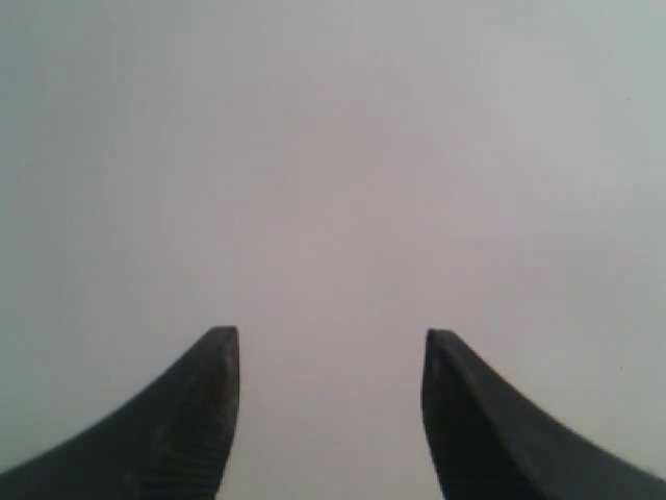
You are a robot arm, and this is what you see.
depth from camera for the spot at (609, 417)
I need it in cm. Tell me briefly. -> The range from the camera to the spot at (609, 417) is 70.1 cm.
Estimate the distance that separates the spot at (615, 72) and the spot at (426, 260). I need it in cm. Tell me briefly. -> Straight-line distance, the spot at (615, 72) to the spot at (426, 260): 34.0 cm.
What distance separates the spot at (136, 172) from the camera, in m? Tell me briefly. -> The camera is separated from the spot at (136, 172) by 0.656 m.
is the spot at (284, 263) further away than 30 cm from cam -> Yes
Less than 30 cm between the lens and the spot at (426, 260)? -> No
